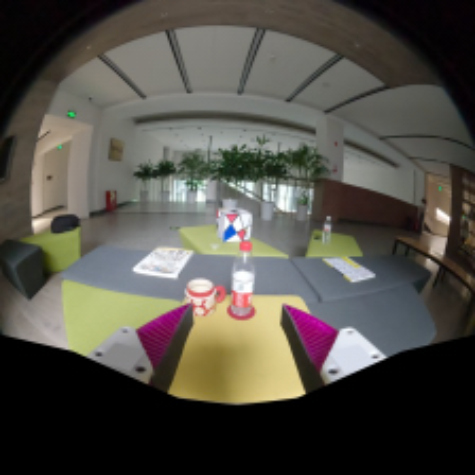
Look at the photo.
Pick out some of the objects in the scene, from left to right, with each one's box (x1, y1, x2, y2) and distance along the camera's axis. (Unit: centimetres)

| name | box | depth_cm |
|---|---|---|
| red fire extinguisher box | [106, 191, 117, 212] | 433.4 |
| green potted plant | [134, 161, 155, 201] | 558.6 |
| white magazine | [134, 246, 193, 278] | 92.2 |
| green potted plant | [155, 159, 176, 201] | 564.6 |
| red and white mug | [184, 278, 227, 316] | 48.9 |
| green potted plant | [210, 144, 250, 208] | 382.1 |
| colorful patterned box | [216, 208, 252, 242] | 130.7 |
| plastic bottle | [231, 242, 254, 316] | 48.2 |
| green potted plant | [259, 138, 288, 221] | 397.4 |
| green potted plant | [288, 144, 329, 221] | 394.0 |
| gray green ottoman | [305, 229, 363, 257] | 146.3 |
| white magazine | [322, 257, 375, 282] | 91.8 |

